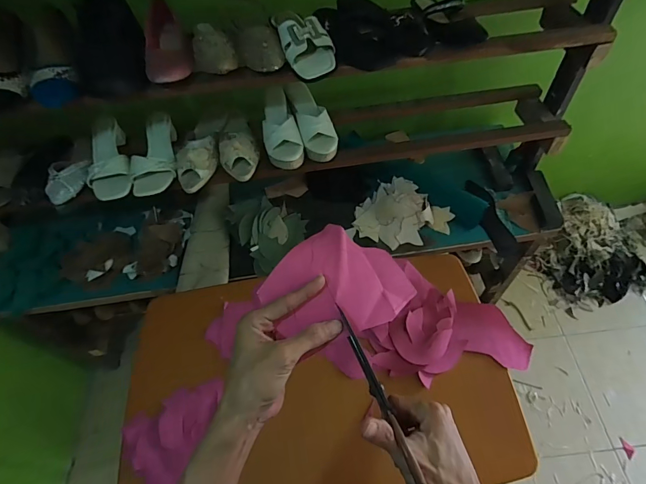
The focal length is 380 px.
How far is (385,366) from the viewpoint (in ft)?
2.506

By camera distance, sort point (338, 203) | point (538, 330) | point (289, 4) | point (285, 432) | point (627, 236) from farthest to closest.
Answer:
point (627, 236) → point (538, 330) → point (338, 203) → point (289, 4) → point (285, 432)

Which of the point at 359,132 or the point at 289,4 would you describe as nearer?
the point at 289,4

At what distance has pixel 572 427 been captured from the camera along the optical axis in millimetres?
1277

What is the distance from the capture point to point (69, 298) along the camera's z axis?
984mm

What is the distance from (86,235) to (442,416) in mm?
1155

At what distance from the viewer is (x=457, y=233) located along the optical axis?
1.054 meters

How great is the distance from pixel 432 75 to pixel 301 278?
999 mm

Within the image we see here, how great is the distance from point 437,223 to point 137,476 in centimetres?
87.5

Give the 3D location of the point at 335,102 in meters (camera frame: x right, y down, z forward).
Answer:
(0.039, -0.431, 1.182)

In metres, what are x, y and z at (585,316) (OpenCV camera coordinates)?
(1.041, 0.297, 1.481)

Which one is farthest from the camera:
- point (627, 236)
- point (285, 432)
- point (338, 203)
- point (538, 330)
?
point (627, 236)

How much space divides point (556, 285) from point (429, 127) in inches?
34.56

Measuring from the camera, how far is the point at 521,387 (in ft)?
4.468

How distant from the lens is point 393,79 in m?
1.147

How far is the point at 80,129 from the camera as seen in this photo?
99.4 cm

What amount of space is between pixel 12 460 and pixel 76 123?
98.6cm

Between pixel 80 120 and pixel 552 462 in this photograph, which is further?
pixel 552 462

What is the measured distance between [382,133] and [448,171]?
25.9 cm

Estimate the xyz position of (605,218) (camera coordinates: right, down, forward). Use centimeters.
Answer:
(121.9, -9.9, 161.1)

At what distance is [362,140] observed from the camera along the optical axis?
4.141 feet

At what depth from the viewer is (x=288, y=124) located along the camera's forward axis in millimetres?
854

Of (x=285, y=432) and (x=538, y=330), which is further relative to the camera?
(x=538, y=330)
